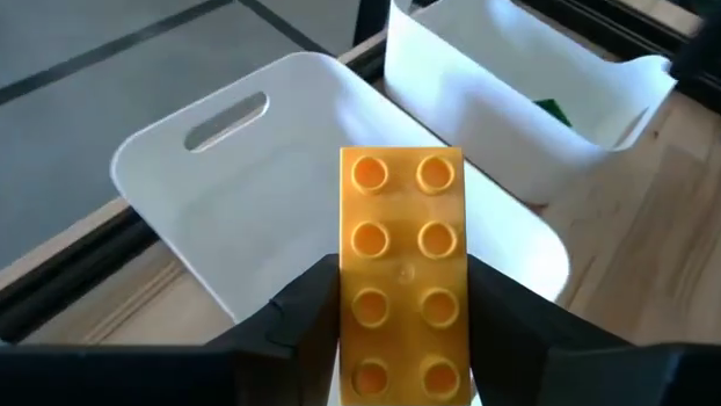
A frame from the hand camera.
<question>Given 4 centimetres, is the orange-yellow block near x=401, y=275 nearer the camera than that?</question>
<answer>no</answer>
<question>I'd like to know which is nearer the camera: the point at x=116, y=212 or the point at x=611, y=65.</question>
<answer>Closer: the point at x=116, y=212</answer>
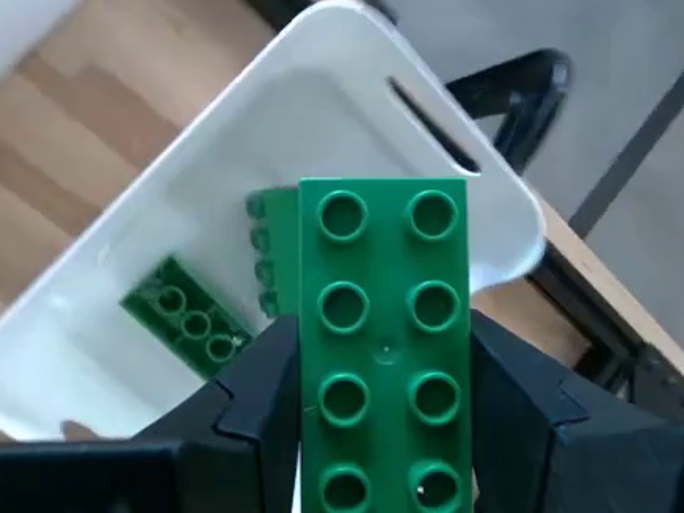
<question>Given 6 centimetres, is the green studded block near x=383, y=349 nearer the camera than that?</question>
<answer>no</answer>
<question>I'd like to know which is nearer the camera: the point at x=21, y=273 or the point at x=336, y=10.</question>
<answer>Closer: the point at x=336, y=10</answer>
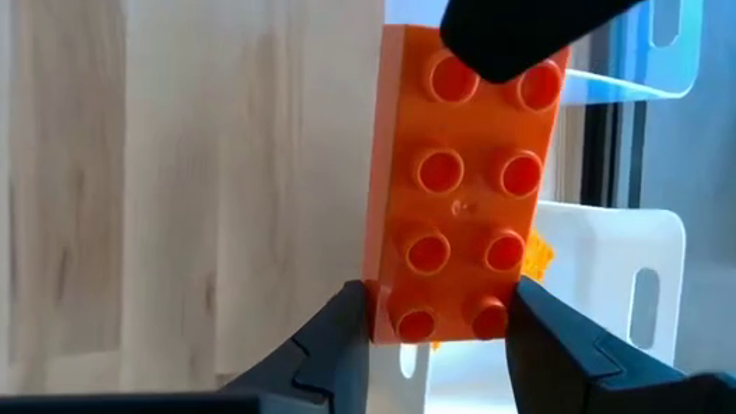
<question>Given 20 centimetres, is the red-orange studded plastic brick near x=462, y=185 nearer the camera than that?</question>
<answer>yes</answer>
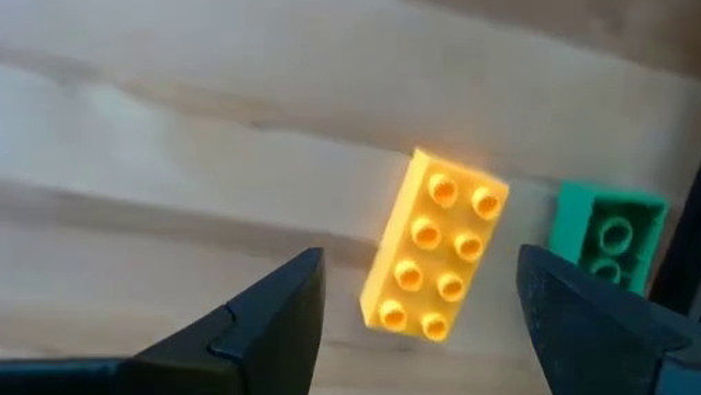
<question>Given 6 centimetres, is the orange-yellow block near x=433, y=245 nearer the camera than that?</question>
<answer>no</answer>
